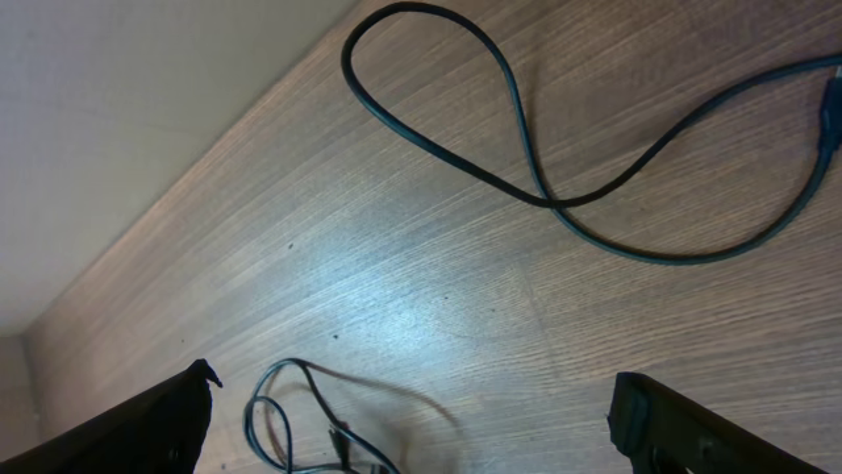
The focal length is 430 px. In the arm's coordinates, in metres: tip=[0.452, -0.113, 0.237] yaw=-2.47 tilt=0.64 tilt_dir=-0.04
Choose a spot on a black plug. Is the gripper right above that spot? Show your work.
Black plug: pixel (832, 100)
Where the gripper would land: (585, 277)
Error right in the picture ~ 0.129 m
Error up in the picture ~ 0.107 m
Picture right, in the arm's axes = (cos(yaw), sin(yaw)) = (cos(-2.47), sin(-2.47)) = (-0.783, -0.622)
Picture up, in the arm's axes = (-sin(yaw), cos(yaw)) = (0.622, -0.783)
Move = error right * picture right + error up * picture up = 0.129 * (-0.783, -0.622) + 0.107 * (0.622, -0.783) = (-0.034, -0.164) m
New position = tip + move = (0.452, -0.113) + (-0.034, -0.164) = (0.418, -0.277) m
Length of the move = sqrt((-0.034)**2 + (-0.164)**2) = 0.167 m
Lined up (within 0.02 m)? 0.167 >= 0.02, so no
